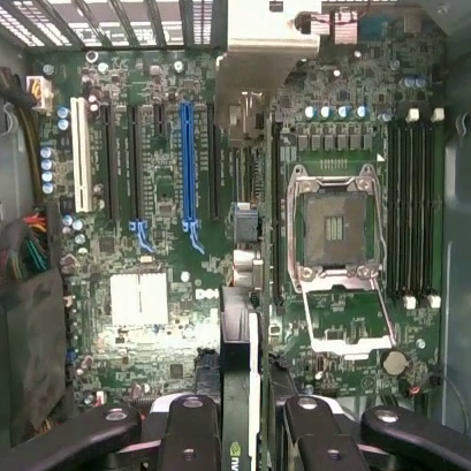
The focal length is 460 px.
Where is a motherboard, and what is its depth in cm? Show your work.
Pixel: (153, 188)
Opposite edges: (62, 226), (441, 201)
Size in pixels = sqrt((441 - 62)^2 + (226 - 201)^2) = 380 px
True size ≈ 30.3 cm
Distance from the camera = focal length * true size / size in pixels = 460 * 30.3 / 380 = 36.7 cm
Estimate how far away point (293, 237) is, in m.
0.36
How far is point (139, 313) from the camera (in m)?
0.36
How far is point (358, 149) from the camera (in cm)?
36.1
